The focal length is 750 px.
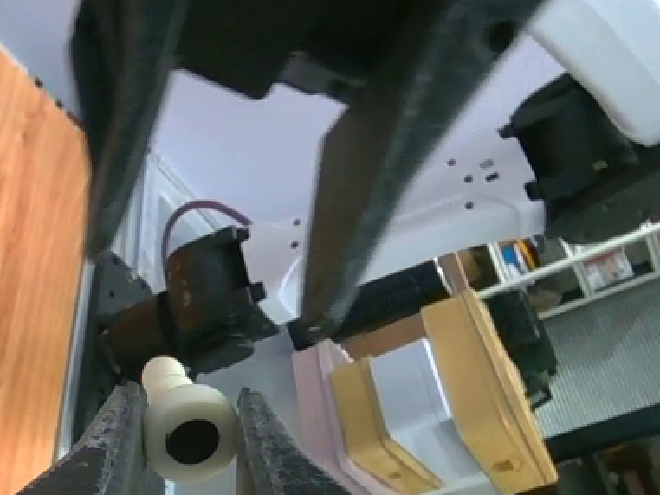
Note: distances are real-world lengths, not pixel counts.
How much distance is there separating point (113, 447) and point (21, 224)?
1.650ft

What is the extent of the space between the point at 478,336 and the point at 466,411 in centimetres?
8.9

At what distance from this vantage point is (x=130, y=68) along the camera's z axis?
0.532 ft

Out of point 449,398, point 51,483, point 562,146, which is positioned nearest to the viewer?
point 51,483

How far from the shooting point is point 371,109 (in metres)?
0.198

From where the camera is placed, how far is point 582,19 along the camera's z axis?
0.369 metres

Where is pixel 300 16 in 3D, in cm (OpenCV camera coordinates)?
(-0.9, -6.2, 20.8)

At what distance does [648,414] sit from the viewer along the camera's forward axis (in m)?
4.421

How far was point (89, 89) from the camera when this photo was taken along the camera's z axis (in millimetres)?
191

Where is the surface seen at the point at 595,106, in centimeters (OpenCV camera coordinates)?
(15.4, -8.3, 49.0)

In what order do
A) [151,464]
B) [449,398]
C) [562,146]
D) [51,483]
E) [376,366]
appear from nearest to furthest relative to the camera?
[51,483] → [151,464] → [562,146] → [449,398] → [376,366]

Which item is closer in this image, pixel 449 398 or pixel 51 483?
pixel 51 483

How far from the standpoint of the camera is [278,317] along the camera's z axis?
52.8cm

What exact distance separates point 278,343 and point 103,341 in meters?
0.380

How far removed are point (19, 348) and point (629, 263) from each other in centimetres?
465.3

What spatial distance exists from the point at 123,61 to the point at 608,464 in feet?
15.574

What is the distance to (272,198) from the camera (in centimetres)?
90.9

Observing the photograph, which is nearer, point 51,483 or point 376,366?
point 51,483

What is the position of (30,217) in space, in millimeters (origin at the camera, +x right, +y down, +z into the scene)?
(-238, -25, 569)

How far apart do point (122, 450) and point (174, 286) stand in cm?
44.2

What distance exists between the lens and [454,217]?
502mm

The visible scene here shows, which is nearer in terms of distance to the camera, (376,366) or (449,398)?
(449,398)

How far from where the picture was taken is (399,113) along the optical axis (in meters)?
0.183
